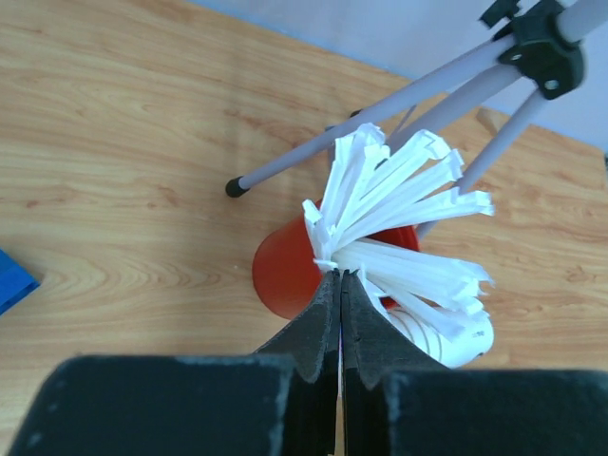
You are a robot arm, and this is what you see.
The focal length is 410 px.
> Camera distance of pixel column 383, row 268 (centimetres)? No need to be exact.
32 centimetres
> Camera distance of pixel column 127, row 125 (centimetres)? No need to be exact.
43 centimetres
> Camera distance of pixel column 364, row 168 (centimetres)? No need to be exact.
28 centimetres
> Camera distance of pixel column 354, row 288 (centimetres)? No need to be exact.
12 centimetres
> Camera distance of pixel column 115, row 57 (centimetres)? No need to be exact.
45 centimetres
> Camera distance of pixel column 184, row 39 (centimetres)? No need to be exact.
48 centimetres
